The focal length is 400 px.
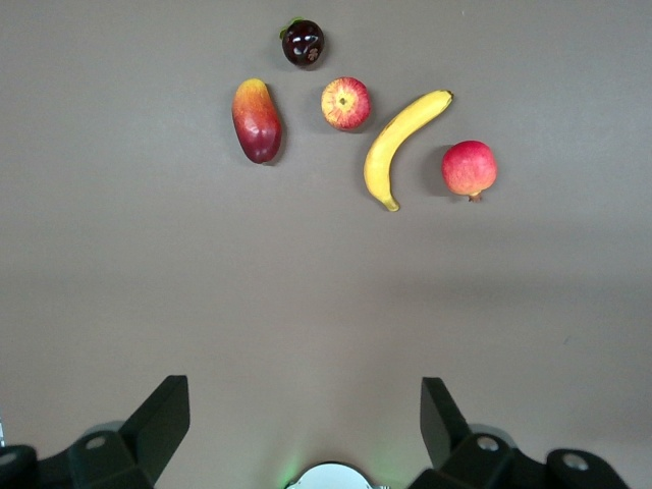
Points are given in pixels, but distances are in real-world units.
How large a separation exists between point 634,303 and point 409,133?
458mm

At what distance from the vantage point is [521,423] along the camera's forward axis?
2.259 ft

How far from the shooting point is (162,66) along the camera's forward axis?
2.023 ft

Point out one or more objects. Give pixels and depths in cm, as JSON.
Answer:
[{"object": "banana", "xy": [385, 146], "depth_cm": 57.9}, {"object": "apple", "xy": [345, 102], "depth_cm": 54.8}]

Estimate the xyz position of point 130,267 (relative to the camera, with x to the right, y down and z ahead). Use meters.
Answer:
(-0.347, 0.032, 0.687)

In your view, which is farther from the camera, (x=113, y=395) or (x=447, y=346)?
(x=113, y=395)

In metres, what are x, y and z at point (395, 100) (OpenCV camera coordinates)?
(0.102, -0.228, 0.603)

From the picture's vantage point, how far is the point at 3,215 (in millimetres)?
684

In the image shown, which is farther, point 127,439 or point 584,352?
point 584,352

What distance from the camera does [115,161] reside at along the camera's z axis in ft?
2.138

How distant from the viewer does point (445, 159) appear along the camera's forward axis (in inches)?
22.46

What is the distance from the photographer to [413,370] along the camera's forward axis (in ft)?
2.249

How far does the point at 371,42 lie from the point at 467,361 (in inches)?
21.20

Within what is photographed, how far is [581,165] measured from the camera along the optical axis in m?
0.598

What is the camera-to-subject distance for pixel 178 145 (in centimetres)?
64.0

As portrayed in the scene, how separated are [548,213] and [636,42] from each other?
0.263 metres

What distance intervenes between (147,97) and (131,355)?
1.487 feet

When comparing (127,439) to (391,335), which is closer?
(127,439)
